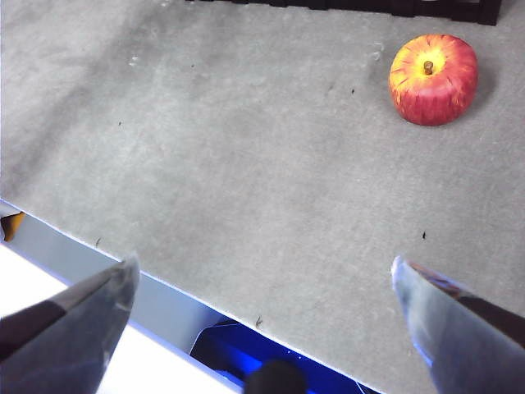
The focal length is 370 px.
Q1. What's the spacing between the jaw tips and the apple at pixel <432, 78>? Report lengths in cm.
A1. 23.7 cm.

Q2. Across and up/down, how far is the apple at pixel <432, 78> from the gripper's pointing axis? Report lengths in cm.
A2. 13.0 cm to the right and 5.3 cm up.

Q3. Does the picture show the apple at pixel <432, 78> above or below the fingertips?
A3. Above.

